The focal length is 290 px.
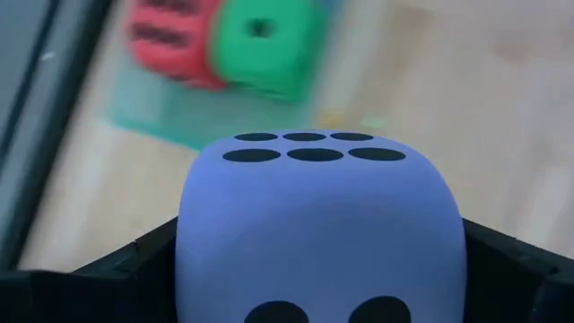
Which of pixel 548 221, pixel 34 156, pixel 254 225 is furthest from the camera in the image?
pixel 34 156

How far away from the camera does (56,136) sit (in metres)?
0.341

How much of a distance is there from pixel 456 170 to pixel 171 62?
28.4 centimetres

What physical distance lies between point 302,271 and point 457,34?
319 millimetres

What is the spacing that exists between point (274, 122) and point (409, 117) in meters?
0.138

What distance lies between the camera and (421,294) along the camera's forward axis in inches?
2.57

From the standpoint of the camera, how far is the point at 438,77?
0.289m

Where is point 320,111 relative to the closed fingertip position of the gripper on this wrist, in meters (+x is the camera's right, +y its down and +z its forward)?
(0.023, -0.074, 0.196)

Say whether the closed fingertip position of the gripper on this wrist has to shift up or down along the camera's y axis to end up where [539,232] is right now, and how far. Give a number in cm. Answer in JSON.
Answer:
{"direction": "down", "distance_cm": 4.5}

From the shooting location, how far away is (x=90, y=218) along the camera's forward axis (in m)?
0.340

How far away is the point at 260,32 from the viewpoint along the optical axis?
23.4cm

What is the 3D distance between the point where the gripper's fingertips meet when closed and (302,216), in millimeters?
48

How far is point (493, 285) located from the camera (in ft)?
0.226

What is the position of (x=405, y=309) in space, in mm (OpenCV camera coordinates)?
(26, 32, 65)

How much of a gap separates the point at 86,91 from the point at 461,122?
0.421 metres

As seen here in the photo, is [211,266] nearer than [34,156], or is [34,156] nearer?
[211,266]

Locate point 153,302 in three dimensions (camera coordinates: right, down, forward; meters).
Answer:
(-0.030, 0.031, 0.064)

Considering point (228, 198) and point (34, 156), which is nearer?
point (228, 198)

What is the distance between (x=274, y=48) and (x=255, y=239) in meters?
0.203

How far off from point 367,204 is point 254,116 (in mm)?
264

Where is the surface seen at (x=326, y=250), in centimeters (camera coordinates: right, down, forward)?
(0.8, 1.8, 6.2)

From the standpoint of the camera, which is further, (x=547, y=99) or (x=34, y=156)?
(x=34, y=156)

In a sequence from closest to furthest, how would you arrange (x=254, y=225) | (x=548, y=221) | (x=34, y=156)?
1. (x=254, y=225)
2. (x=548, y=221)
3. (x=34, y=156)

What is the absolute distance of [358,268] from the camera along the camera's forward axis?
6.3 centimetres

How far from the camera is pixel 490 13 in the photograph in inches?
11.13

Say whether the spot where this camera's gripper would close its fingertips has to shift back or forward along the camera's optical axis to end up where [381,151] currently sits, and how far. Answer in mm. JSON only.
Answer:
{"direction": "back", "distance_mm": 23}

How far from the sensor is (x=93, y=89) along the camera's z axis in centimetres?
34.6
